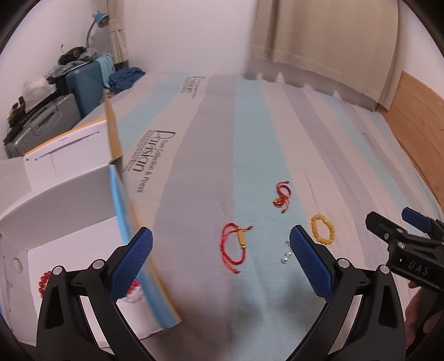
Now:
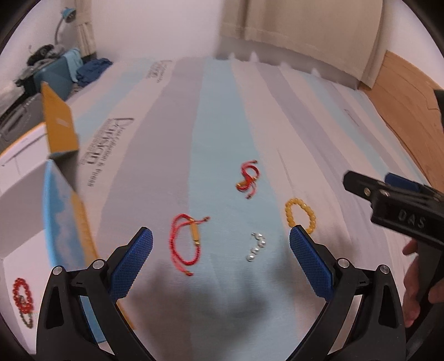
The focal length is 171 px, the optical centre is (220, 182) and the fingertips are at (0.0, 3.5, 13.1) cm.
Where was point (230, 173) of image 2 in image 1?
[267, 190]
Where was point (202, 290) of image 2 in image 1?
[246, 286]
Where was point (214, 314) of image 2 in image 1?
[254, 305]
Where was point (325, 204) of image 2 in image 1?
[342, 220]
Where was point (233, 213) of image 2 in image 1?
[271, 224]
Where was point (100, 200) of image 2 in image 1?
[152, 206]
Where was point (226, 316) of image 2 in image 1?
[263, 308]
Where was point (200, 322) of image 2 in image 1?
[242, 313]
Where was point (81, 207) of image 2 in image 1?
[132, 211]
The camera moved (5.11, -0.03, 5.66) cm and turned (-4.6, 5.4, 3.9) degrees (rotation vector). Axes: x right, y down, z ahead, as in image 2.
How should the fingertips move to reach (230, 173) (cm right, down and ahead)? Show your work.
Same point in image 1: (267, 190)
Lens distortion: too large to triangulate
Depth ≈ 31.8 cm
Right of the camera = (x − centre x) × depth ÷ focal length = (230 − 220) × 31.8 ÷ 171 = 1.9 cm
Down from the camera = (y − centre y) × depth ÷ focal length = (173 − 182) × 31.8 ÷ 171 = -1.7 cm
From the fingertips = (right, down, depth) − fingertips = (1.9, -1.7, 31.8) − (0.0, 3.5, 13.1) = (1.9, -5.2, 18.7) cm
Would closing now pinch that exact spot? no
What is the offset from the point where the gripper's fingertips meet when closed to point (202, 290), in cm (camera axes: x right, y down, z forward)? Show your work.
Same point in image 1: (246, 286)
Lens distortion: too large to triangulate
Depth ≈ 18.7 cm
Right of the camera ≈ -2.3 cm
Down from the camera ≈ 14.0 cm
From the fingertips = (right, down, depth) − fingertips = (-2.3, 14.0, 18.7) − (0.0, 3.5, 13.1) = (-2.3, 10.5, 5.6) cm
Would closing now pinch that exact spot? no
